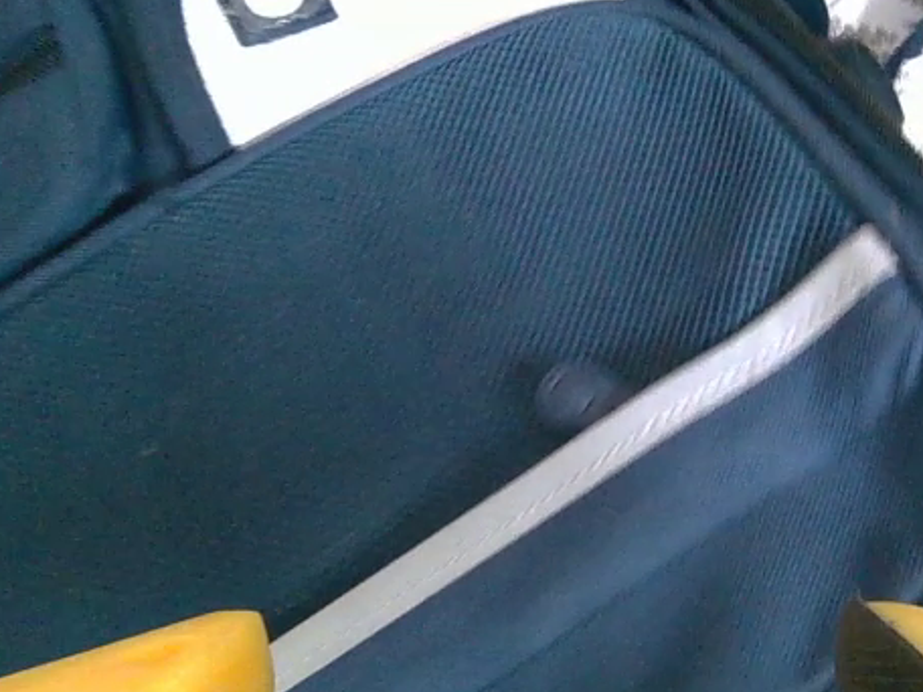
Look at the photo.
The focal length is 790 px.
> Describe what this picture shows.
A close-up of a dark blue fabric bag with a mesh-like panel, a light grey strip along a pocket edge and a small dark rounded object poking out, with yellow gripper tips at the bottom corners.
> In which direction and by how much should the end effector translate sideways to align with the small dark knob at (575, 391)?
Right 5 mm
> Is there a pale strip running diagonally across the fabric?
Yes, a pale strip runs diagonally across the fabric.
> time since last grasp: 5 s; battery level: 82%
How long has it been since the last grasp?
It has been 5 seconds since the last grasp.
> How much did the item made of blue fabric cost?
I can't tell from the photo how much it cost.
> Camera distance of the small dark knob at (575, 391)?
162 mm
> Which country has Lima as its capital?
Lima is the capital of Peru.
